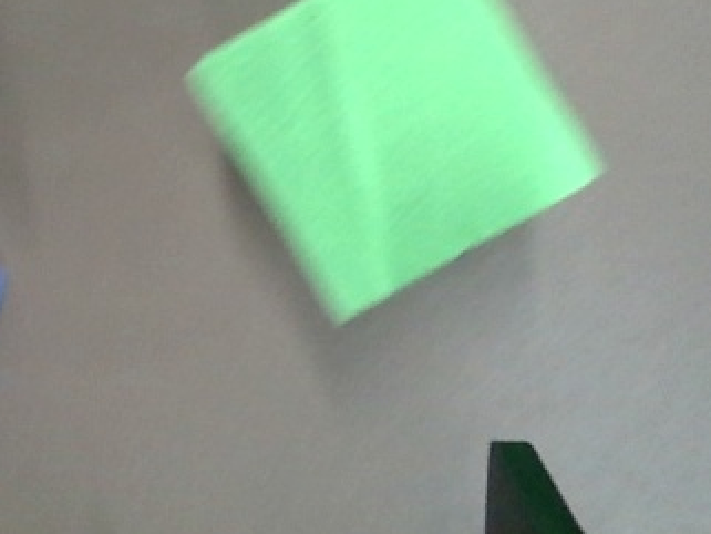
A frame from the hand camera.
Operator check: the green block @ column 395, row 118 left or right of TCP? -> Going by the photo, right.
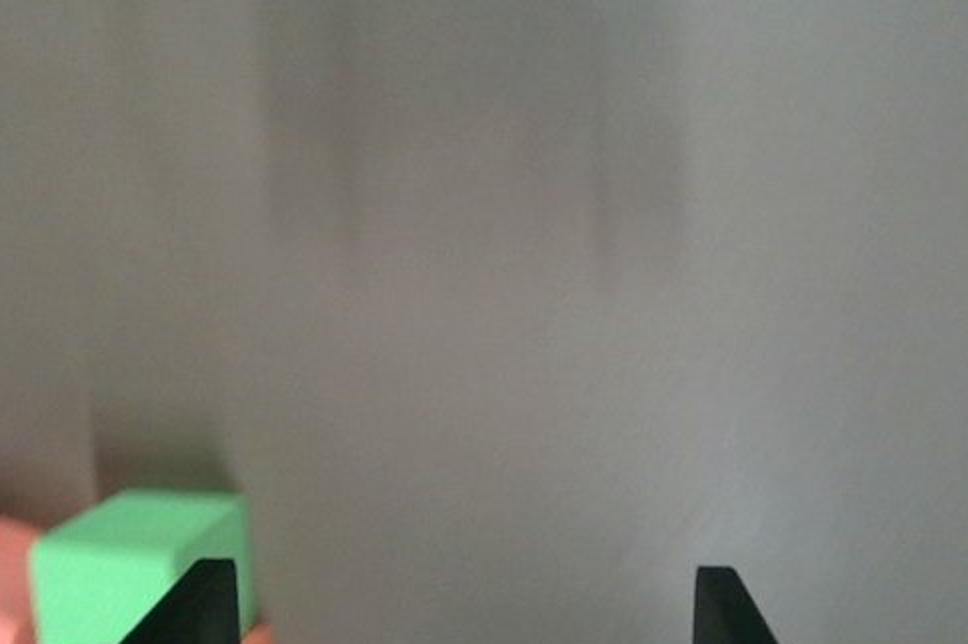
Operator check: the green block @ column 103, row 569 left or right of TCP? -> Going by the photo, left.
